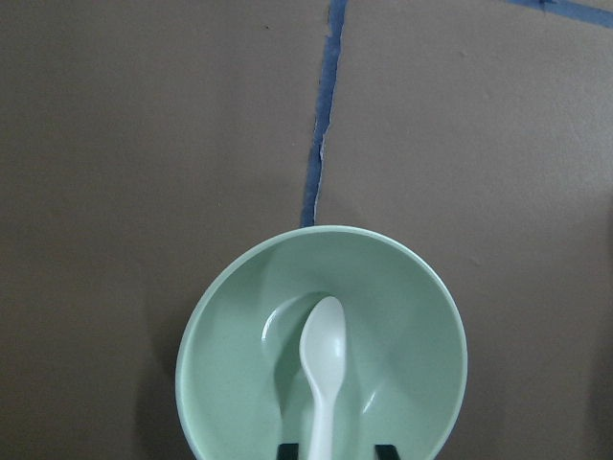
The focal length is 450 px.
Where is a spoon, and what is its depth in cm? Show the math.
Location: (324, 355)
Opposite edges: (306, 378), (344, 378)
Apparent size = 344 - 306 = 38 px
Actual size ~ 2.0 cm
Distance = focal length * actual size / apparent size = 450 * 2.0 / 38 = 23.7 cm
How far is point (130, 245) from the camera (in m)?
0.240
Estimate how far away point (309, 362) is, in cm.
22.5
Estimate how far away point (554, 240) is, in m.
0.284
